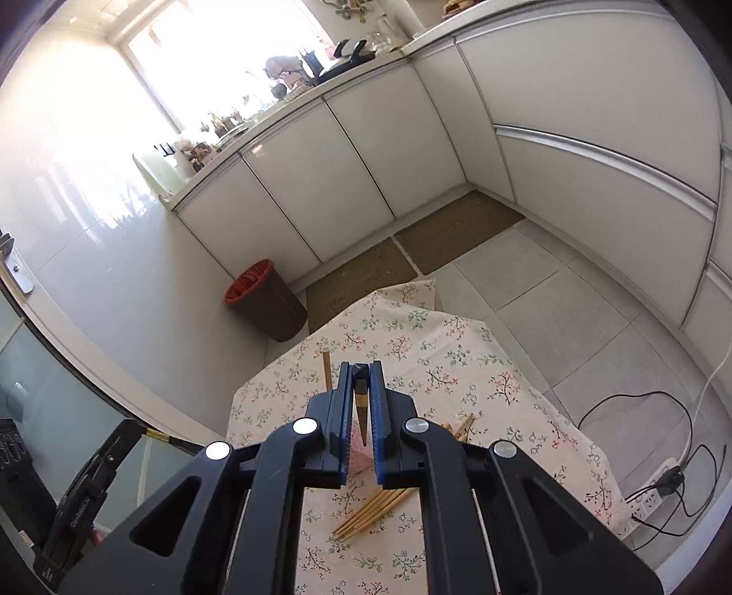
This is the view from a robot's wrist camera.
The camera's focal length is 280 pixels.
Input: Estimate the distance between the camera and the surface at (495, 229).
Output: ~100.6 cm
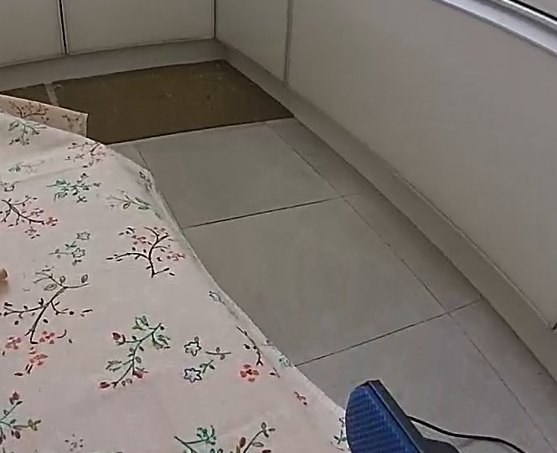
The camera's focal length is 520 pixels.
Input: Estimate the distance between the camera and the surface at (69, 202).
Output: ~37.3 cm
